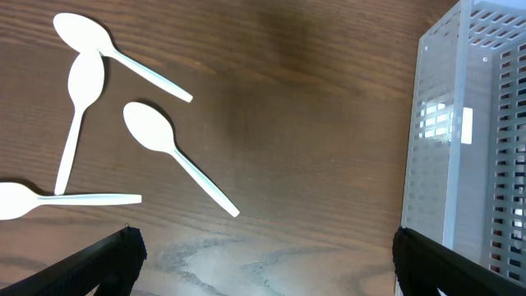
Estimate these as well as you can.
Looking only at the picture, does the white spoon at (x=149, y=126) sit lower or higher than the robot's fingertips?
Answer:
higher
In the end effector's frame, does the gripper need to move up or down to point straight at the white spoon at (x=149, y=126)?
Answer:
down
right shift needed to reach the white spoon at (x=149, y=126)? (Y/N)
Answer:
N
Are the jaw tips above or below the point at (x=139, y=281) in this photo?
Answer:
above
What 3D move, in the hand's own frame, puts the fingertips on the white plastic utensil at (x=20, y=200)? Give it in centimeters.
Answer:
25.7 cm to the left, then 9.9 cm down, then 15.4 cm forward
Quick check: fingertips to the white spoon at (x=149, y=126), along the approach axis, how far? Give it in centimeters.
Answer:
20.5 cm
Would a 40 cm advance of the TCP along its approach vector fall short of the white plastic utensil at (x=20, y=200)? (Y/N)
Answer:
N
